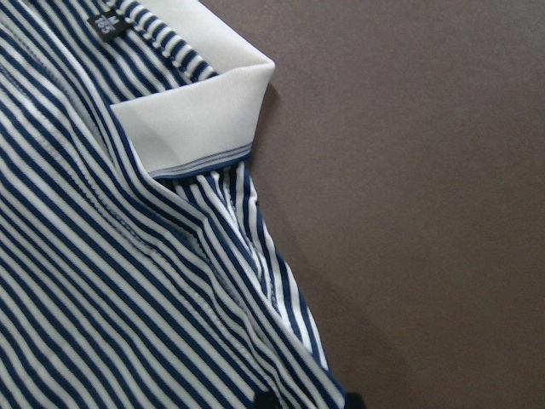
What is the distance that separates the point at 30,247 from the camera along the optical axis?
6.56 inches

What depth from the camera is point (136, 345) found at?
159 mm

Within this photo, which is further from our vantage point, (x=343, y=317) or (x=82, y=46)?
(x=82, y=46)

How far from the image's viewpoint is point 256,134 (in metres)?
0.174

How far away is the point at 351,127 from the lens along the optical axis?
0.171 m

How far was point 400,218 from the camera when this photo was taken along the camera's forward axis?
0.163 metres

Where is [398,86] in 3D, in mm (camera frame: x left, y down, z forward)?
(-55, -51, 172)

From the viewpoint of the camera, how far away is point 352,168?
0.550 feet

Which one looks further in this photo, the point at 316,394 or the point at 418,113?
the point at 418,113

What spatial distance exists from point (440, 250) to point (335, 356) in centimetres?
6.0

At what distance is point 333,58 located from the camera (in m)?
0.176

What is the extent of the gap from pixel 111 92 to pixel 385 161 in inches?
4.86

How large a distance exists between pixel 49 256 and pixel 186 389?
7.9cm

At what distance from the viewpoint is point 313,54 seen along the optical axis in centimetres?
17.7

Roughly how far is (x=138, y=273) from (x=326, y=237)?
7.9 centimetres

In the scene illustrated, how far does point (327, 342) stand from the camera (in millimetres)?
157

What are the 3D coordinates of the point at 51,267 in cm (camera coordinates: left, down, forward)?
(9.3, 2.7, 16.5)

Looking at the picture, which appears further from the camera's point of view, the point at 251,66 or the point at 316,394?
the point at 251,66

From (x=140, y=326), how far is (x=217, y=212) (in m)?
0.056

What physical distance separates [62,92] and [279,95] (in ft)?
0.315

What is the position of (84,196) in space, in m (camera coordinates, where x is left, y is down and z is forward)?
(0.080, -0.003, 0.167)
